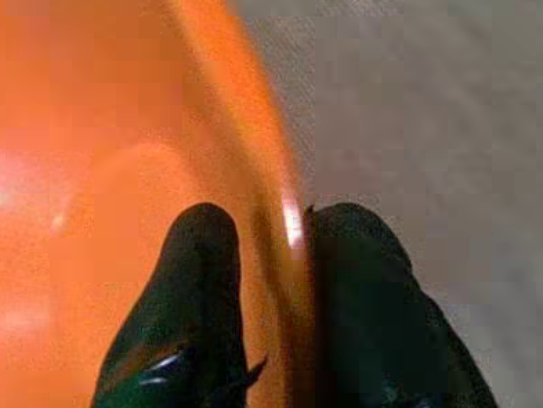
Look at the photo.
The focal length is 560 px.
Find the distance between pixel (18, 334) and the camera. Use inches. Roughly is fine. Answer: approximately 8 in
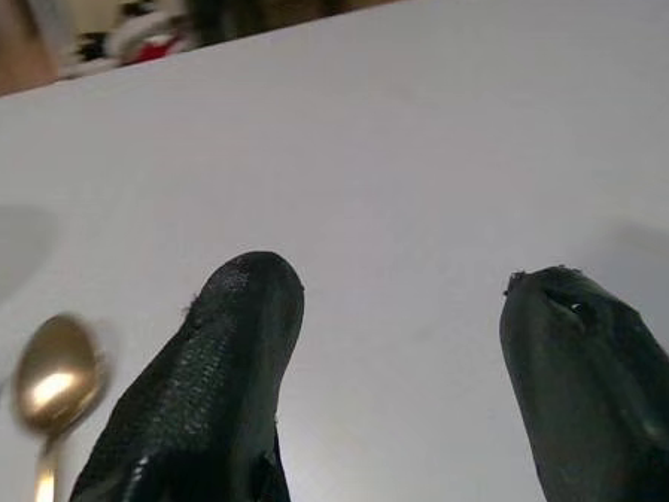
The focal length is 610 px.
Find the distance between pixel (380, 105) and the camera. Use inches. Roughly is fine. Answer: approximately 18 in
